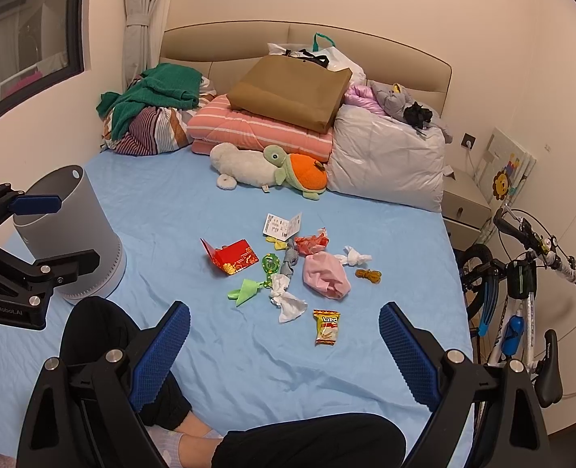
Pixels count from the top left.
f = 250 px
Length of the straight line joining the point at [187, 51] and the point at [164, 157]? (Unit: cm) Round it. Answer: 77
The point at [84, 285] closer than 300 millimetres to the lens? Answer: No
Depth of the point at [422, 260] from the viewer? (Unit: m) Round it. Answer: 0.72
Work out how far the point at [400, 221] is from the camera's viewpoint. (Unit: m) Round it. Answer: 0.84
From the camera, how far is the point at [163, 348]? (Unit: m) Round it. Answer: 0.08
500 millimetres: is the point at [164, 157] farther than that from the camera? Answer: Yes
